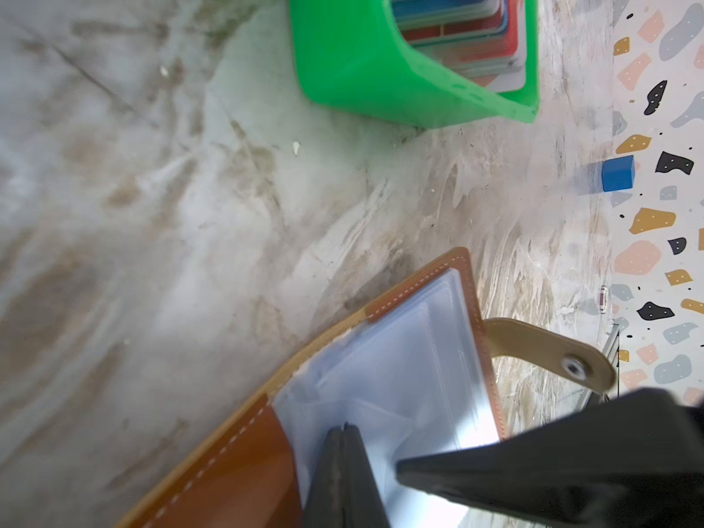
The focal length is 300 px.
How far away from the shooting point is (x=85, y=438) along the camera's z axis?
5.9 centimetres

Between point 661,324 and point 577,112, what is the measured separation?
0.455 meters

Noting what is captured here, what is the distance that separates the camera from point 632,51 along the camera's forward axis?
1.650 feet

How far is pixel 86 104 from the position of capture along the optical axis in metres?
0.060

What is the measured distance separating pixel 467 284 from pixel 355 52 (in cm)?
10.3

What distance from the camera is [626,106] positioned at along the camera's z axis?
1.699ft

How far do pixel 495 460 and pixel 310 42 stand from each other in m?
0.123

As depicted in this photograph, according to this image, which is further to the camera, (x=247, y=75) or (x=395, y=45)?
(x=247, y=75)

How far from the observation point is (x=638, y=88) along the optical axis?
1.661ft

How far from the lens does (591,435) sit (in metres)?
0.080

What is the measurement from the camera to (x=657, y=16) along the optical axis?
48.1cm

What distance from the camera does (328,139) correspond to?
0.102m

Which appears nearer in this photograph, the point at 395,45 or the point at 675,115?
the point at 395,45

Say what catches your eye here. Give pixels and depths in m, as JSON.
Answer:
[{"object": "small blue cube", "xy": [617, 173], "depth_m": 0.416}, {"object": "credit cards", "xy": [464, 36], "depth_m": 0.105}, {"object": "green tray", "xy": [360, 68], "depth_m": 0.071}]

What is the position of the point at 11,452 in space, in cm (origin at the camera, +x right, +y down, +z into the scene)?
(-6.4, 3.3, 5.2)

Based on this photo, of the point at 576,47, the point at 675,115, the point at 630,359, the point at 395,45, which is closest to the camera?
the point at 395,45

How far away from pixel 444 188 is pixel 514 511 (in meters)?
0.127

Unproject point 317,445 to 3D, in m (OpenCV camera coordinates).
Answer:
(-0.011, 0.053, 0.091)
